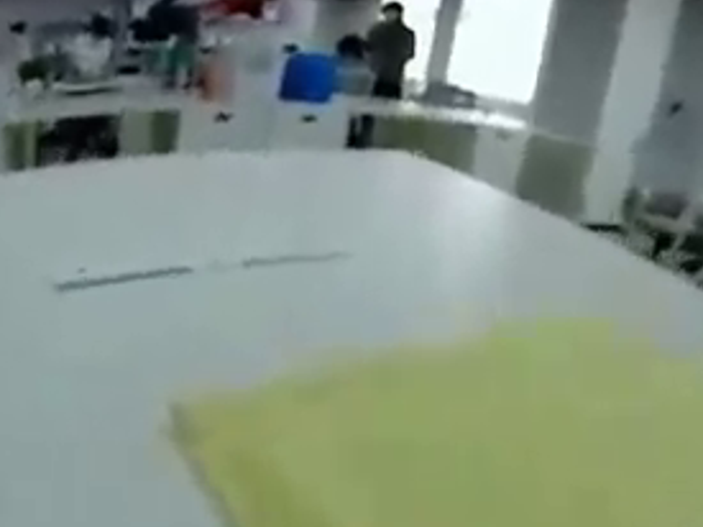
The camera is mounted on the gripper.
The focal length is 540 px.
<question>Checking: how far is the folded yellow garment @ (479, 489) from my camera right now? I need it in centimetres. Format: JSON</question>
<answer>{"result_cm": 25.2}</answer>
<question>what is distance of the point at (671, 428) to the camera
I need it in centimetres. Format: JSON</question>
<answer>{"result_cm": 31.5}</answer>
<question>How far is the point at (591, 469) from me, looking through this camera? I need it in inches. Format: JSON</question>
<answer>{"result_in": 10.7}</answer>
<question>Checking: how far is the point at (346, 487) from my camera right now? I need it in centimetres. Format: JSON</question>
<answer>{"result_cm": 24.7}</answer>
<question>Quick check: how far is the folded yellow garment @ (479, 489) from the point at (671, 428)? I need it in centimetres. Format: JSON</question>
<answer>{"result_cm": 16.9}</answer>
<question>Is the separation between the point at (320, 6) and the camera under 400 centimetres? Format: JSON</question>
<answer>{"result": false}</answer>
